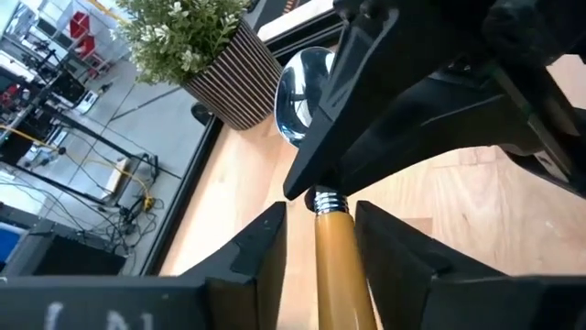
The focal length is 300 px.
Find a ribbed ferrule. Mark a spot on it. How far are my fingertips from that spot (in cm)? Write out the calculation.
Where the fingertips would meet: at (322, 220), depth ≈ 11.0 cm
Ribbed ferrule: at (327, 199), depth ≈ 11.5 cm
Ahead = object depth - fingertip depth = 11.5 - 11.0 = 0.5 cm
Right of the fingertips ≈ 0.2 cm
Down from the fingertips ≈ -0.7 cm
Straight-line distance = √(ahead² + right² + down²) = √(0.5² + 0.2² + (-0.7)²) = 0.9 cm
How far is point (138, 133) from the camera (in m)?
3.758
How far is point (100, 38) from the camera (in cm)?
490.6
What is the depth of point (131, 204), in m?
2.833
